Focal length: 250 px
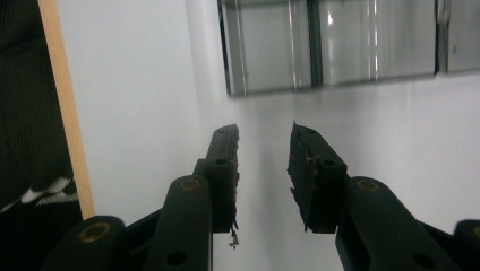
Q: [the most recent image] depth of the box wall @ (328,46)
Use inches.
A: about 7.0 in
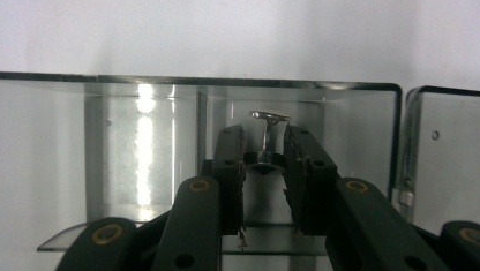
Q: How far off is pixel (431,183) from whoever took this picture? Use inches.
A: about 4.6 in
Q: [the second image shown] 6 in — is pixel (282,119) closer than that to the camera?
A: yes
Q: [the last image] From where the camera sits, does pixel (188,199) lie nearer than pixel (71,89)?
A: yes
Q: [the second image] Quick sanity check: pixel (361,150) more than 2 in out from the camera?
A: yes
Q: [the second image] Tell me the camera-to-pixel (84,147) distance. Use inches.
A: about 4.5 in
